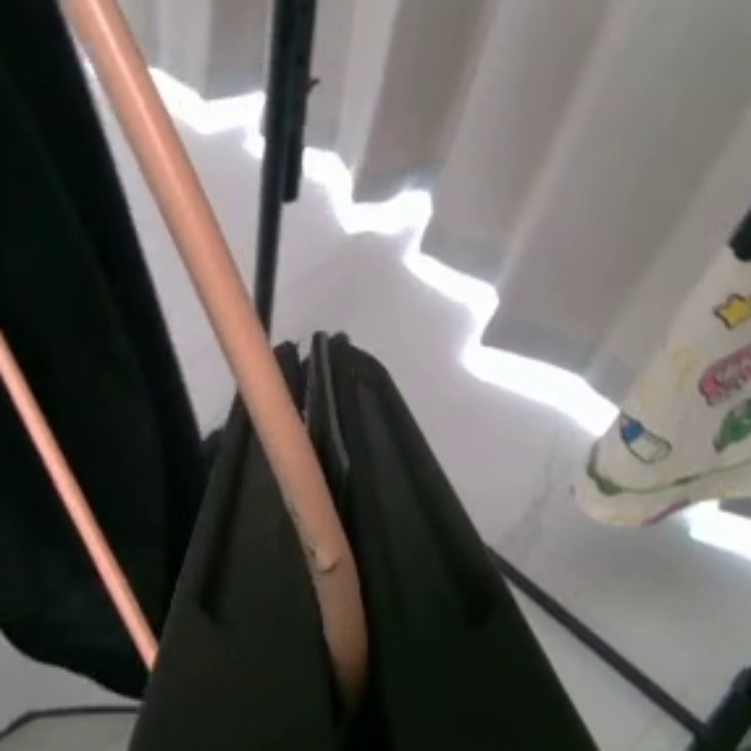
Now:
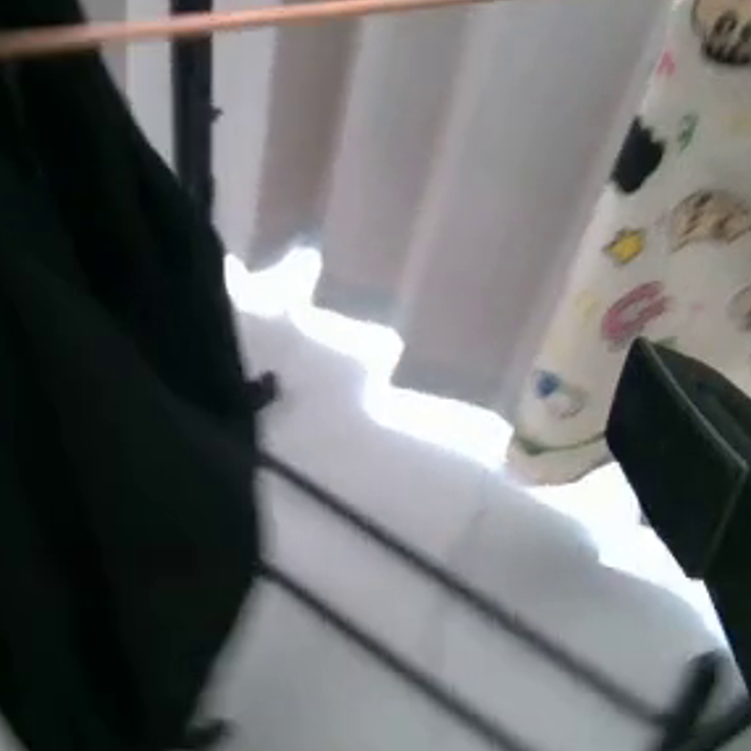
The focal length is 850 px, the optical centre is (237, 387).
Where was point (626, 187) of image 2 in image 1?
[744, 254]
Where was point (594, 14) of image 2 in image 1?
out of view
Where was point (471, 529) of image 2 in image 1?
[533, 516]
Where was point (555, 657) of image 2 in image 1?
[604, 653]
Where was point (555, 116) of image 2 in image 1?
[677, 102]
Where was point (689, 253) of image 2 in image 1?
out of view
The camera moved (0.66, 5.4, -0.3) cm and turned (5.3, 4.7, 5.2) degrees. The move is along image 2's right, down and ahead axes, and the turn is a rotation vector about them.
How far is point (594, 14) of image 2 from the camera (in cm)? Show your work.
Same point in image 1: out of view, so can't triangulate
Depth: about 90.6 cm
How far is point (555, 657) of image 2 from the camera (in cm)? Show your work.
Same point in image 1: (604, 653)
Lens distortion: small
Without the rotation = (604, 653) rotated by (-5.3, -4.7, -5.2) degrees = (560, 700)
Shift in y = 700 - 657 = 43 px
Pixels from centre = 700 - 387 = 313 px
Depth = (focal length * move down - pixels from centre * move ahead) / shift = (850 * 5.4 - 313 * (-0.3)) / 43 = (4590 - (-93.9)) / 43 = 4683.9 / 43 = 108.9 cm
